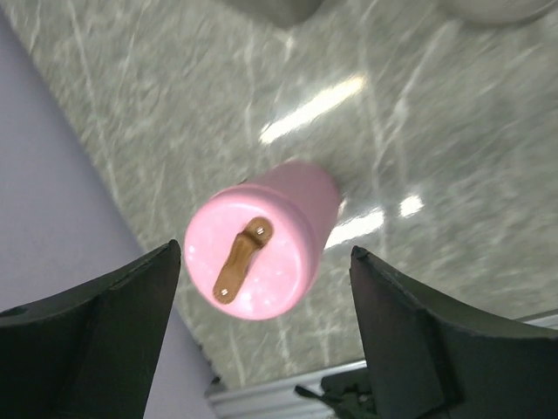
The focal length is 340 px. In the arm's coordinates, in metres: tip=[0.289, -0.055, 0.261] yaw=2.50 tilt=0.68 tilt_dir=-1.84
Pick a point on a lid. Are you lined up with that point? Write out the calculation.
Lid: pixel (264, 268)
Going straight down, the gripper lands at: (338, 172)
Gap right in the image: about -0.032 m
Gap up in the image: about -0.052 m
Image right, in the arm's axes = (cos(yaw), sin(yaw)) = (cos(2.50), sin(2.50)) = (-0.801, 0.598)
Image up, in the arm's axes = (-sin(yaw), cos(yaw)) = (-0.598, -0.801)
Move = gap right * image right + gap up * image up = -0.032 * (-0.801, 0.598) + (-0.052) * (-0.598, -0.801) = (0.057, 0.023) m
Target = tip + move = (0.289, -0.055) + (0.057, 0.023) = (0.346, -0.032) m
Distance to move = sqrt(0.057^2 + 0.023^2) = 0.061 m
Lined up (within 0.02 m)? 0.061 >= 0.02, so no
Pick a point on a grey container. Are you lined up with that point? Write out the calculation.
Grey container: pixel (289, 15)
Going straight down, the gripper lands at: (338, 172)
Gap right in the image: about -0.050 m
Gap up in the image: about 0.155 m
Image right, in the arm's axes = (cos(yaw), sin(yaw)) = (cos(2.50), sin(2.50)) = (-0.801, 0.598)
Image up, in the arm's axes = (-sin(yaw), cos(yaw)) = (-0.598, -0.801)
Move = gap right * image right + gap up * image up = -0.050 * (-0.801, 0.598) + 0.155 * (-0.598, -0.801) = (-0.053, -0.154) m
Target = tip + move = (0.289, -0.055) + (-0.053, -0.154) = (0.236, -0.209) m
Distance to move = sqrt((-0.053)^2 + (-0.154)^2) = 0.163 m
Lined up (within 0.02 m)? 0.163 >= 0.02, so no
